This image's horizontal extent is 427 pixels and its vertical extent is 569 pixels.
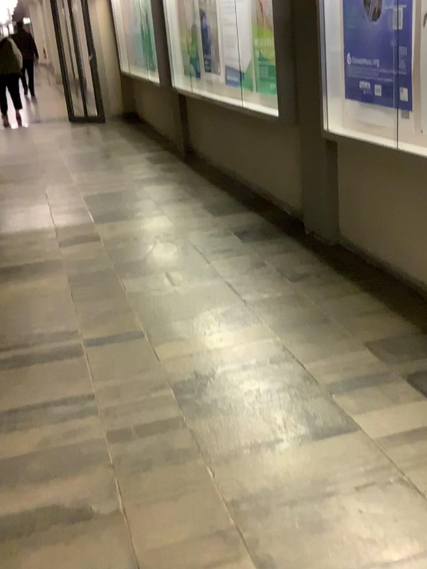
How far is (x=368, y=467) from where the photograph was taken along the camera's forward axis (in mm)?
2440

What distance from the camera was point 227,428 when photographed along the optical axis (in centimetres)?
277

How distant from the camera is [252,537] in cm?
214

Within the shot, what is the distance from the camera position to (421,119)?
3.53 metres

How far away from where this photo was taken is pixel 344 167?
460cm

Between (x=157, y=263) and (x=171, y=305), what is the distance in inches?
29.7

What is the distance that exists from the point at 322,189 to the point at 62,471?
2.79 metres

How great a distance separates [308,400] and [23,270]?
255cm

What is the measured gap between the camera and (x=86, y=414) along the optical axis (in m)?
2.98

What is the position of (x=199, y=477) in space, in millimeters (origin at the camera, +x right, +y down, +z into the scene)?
(-46, 640, 2465)

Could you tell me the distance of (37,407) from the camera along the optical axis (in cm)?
308

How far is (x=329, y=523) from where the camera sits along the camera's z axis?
7.15 feet

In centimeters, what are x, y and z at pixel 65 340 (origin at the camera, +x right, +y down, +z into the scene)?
(-73, 28, 373)

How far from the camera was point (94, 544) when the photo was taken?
219 centimetres

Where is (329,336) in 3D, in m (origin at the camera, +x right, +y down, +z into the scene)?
(0.55, 0.25, 3.50)
